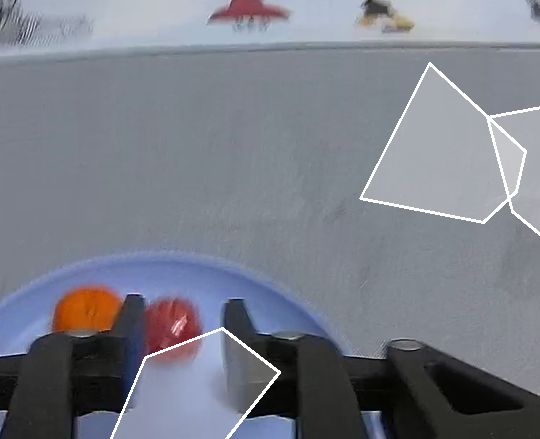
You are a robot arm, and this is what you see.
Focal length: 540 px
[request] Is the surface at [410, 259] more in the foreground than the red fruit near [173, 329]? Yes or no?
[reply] no
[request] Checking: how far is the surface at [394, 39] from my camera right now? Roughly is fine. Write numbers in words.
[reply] forty-nine centimetres
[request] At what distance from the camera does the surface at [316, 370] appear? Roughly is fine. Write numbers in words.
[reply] nine centimetres
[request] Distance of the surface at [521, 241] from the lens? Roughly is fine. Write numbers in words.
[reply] thirty-three centimetres
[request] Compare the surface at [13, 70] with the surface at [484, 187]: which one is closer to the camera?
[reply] the surface at [484, 187]
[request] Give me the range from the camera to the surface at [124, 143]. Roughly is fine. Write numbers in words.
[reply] thirty-seven centimetres
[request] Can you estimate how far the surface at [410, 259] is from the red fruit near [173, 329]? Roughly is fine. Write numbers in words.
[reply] fifteen centimetres
